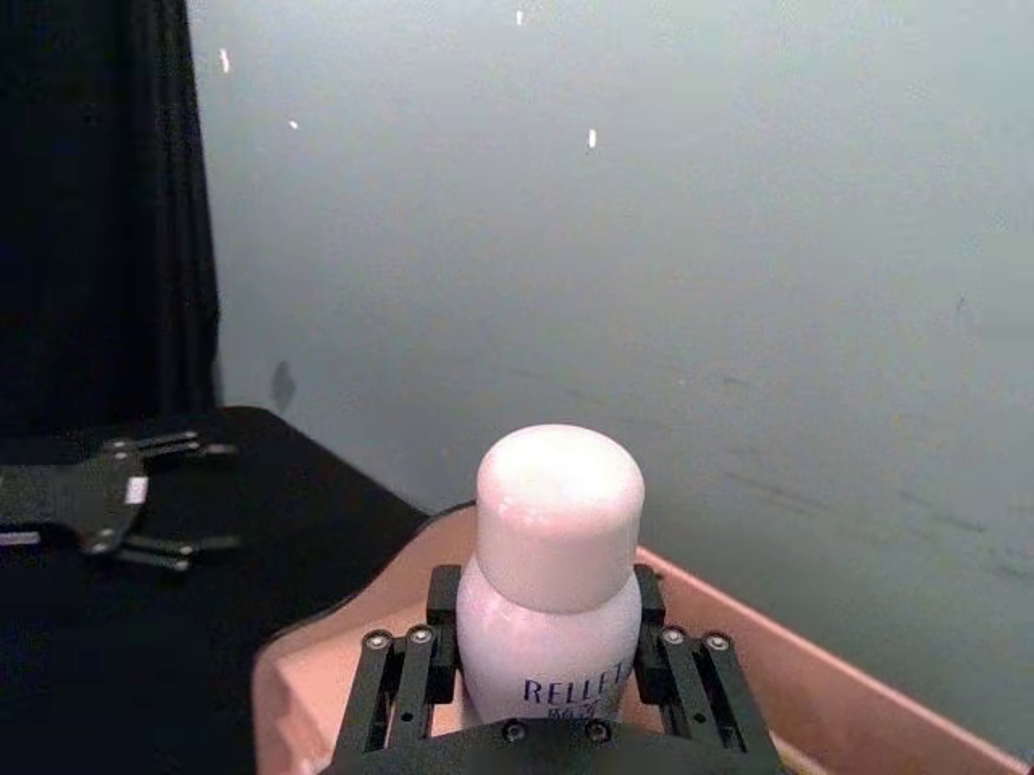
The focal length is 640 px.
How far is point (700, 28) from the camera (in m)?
0.37
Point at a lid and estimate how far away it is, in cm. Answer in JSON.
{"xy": [558, 485], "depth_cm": 11.9}
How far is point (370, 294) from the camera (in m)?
0.67
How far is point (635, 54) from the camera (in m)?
0.40
